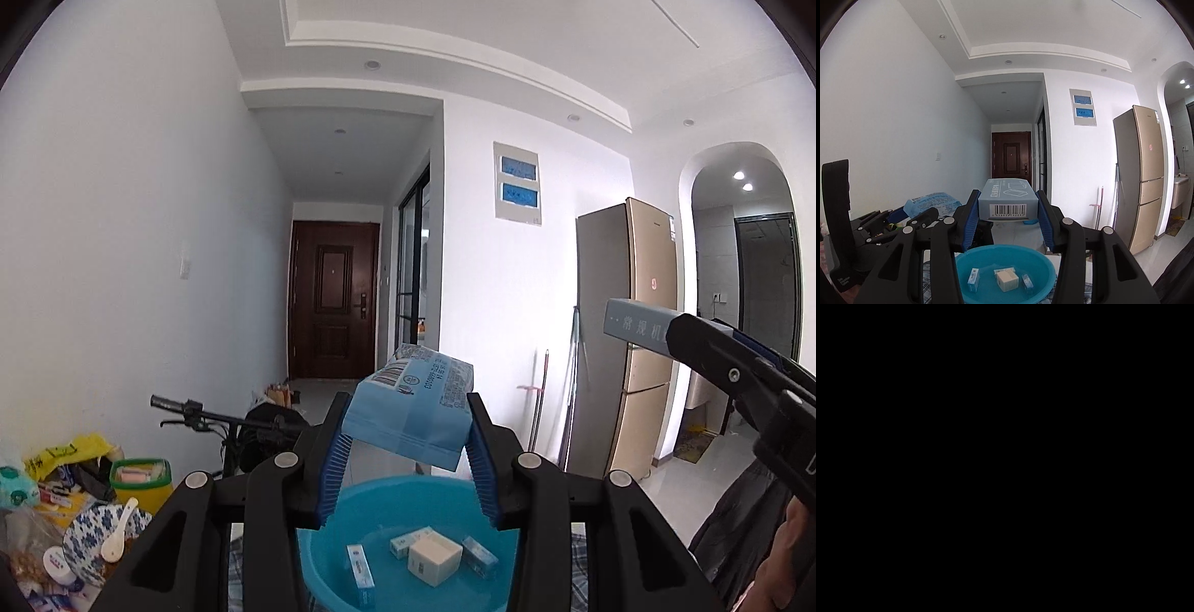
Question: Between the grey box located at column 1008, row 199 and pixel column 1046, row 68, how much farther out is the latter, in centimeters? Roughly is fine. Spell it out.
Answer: one hundred fifty-four centimetres

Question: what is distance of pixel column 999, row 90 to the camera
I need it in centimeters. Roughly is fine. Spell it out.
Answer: two hundred thirty-one centimetres

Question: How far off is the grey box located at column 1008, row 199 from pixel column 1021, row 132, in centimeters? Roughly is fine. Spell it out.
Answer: four hundred thirty-seven centimetres

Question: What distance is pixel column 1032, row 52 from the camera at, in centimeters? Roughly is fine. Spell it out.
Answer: one hundred thirty-six centimetres

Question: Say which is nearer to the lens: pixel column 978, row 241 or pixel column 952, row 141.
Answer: pixel column 978, row 241

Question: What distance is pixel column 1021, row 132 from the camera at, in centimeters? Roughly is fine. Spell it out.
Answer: four hundred thirty-eight centimetres

